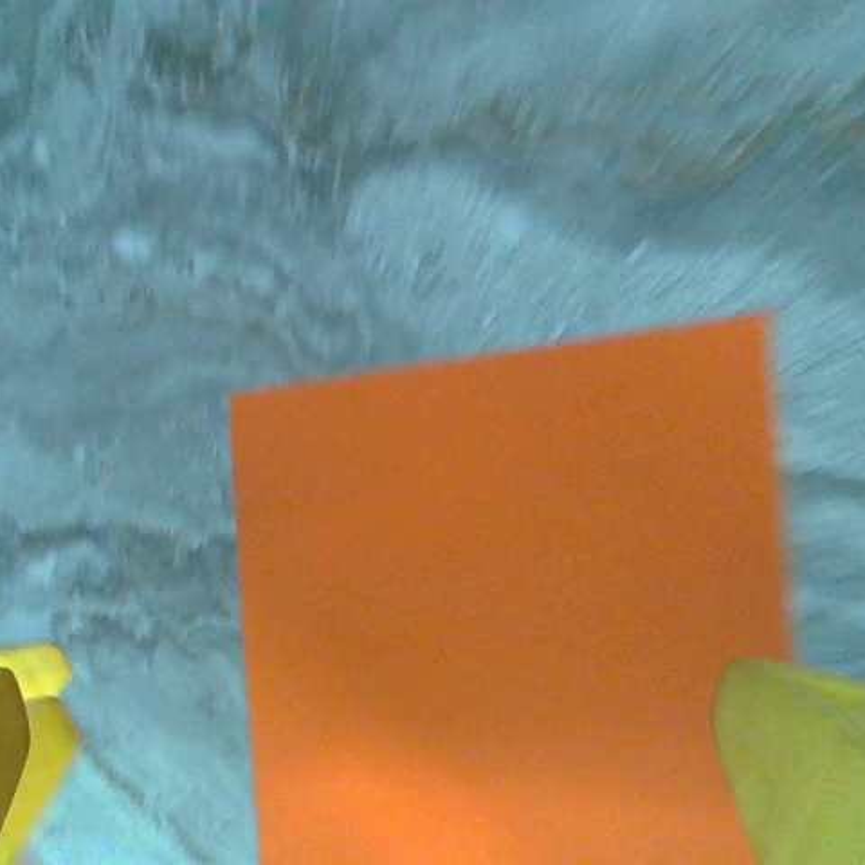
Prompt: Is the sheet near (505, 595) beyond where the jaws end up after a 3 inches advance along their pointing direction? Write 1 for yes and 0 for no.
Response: 1

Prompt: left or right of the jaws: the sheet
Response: right

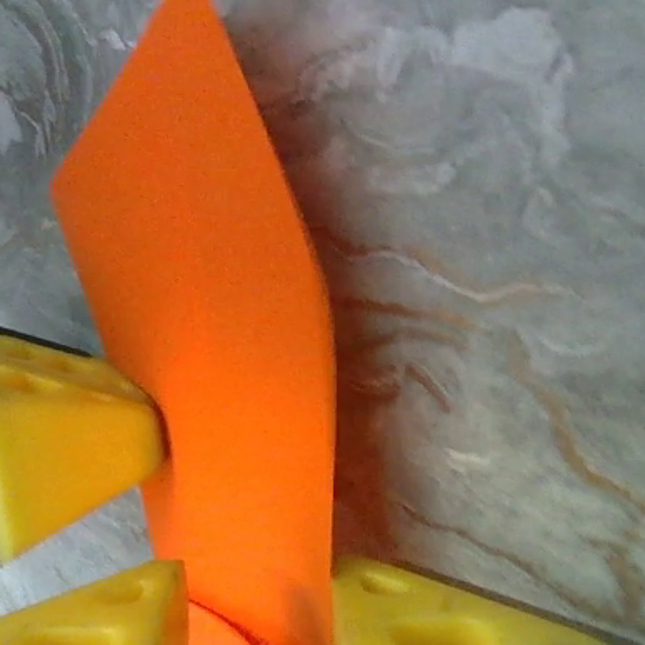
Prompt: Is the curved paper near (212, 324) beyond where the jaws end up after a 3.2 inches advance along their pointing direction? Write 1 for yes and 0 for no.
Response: 0

